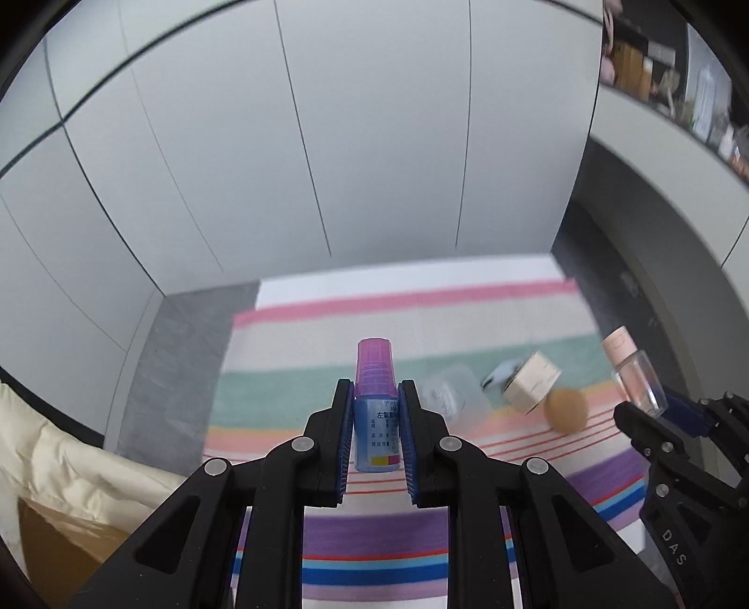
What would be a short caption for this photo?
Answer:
Gripper holding a small bottle
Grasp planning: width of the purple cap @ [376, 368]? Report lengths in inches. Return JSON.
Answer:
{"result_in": 0.6}
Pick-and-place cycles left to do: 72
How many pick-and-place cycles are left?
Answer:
72 cycles
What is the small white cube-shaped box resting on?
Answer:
The small white box is resting on the striped cloth.
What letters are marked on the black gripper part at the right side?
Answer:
The letters "DAS" are marked on it.
